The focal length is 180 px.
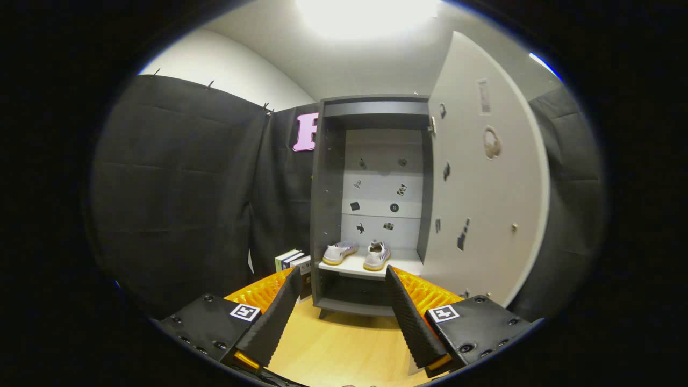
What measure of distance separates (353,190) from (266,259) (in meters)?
0.76

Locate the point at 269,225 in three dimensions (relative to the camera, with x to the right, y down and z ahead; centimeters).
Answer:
(-47.7, 17.3, 98.6)

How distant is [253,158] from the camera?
1009mm

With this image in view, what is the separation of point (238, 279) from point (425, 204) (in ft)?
3.84

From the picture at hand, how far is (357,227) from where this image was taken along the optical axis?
772mm

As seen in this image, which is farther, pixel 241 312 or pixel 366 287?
pixel 366 287

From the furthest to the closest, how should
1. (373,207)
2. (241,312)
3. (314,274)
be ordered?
1. (373,207)
2. (314,274)
3. (241,312)

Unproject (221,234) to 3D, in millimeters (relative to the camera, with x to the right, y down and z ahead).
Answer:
(-742, 225, 824)

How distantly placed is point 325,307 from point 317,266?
0.601ft

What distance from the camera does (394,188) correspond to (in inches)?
29.13

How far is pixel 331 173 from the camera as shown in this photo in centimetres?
65.0

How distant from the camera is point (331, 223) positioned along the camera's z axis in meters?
0.66

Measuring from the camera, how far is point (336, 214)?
717 mm

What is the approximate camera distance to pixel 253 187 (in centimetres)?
100.1

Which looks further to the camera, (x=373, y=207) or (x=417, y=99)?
(x=373, y=207)

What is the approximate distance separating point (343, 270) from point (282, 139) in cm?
91.9

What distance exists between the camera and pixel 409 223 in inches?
28.27
